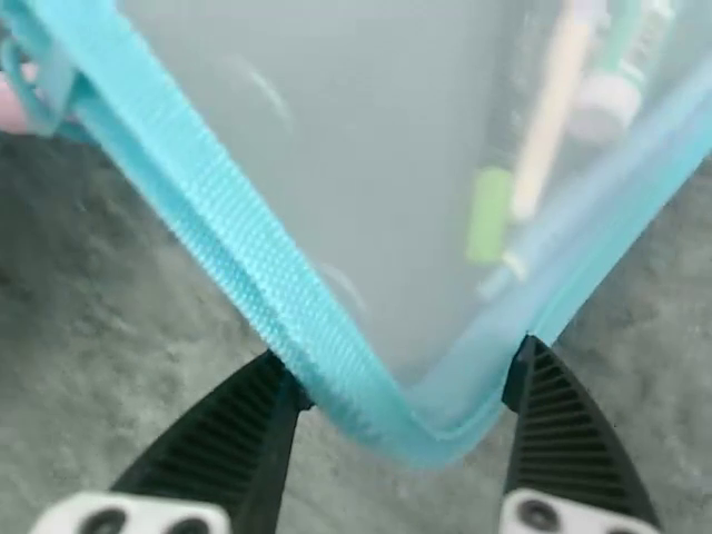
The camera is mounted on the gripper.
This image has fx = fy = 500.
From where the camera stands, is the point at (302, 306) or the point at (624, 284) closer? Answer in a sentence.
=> In this photo, of the point at (302, 306) and the point at (624, 284), the one closer to the camera is the point at (302, 306).
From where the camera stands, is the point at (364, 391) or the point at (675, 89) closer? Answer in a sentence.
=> In this photo, of the point at (364, 391) and the point at (675, 89), the one closer to the camera is the point at (364, 391).
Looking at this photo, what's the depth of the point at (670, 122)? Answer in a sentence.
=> The estimated depth of the point at (670, 122) from the camera is 167 mm.
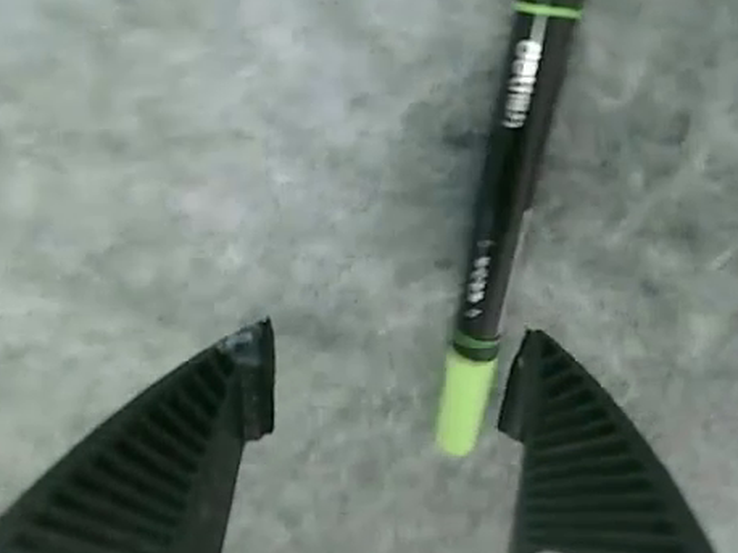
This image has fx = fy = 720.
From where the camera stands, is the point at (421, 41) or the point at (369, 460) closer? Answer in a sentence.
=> In this photo, of the point at (421, 41) and the point at (369, 460), the one closer to the camera is the point at (421, 41).
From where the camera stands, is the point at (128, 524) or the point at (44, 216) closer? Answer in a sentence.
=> In this photo, of the point at (128, 524) and the point at (44, 216), the one closer to the camera is the point at (128, 524).
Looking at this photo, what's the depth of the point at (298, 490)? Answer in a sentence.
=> The estimated depth of the point at (298, 490) from the camera is 178 mm.
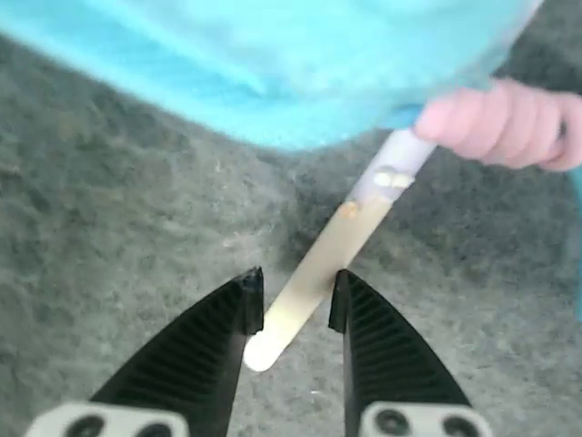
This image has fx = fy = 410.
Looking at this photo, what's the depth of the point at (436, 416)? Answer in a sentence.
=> The estimated depth of the point at (436, 416) from the camera is 74 mm.
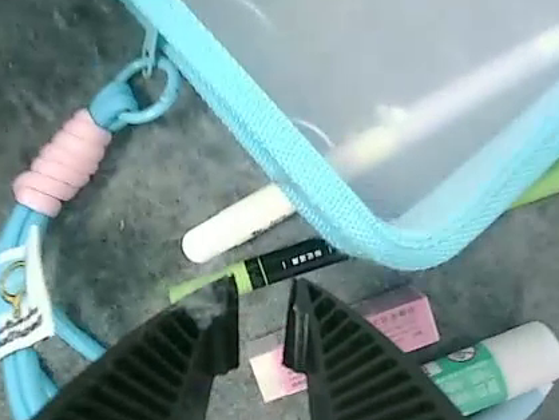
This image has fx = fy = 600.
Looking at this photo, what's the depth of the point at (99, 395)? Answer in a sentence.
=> The estimated depth of the point at (99, 395) from the camera is 93 mm.
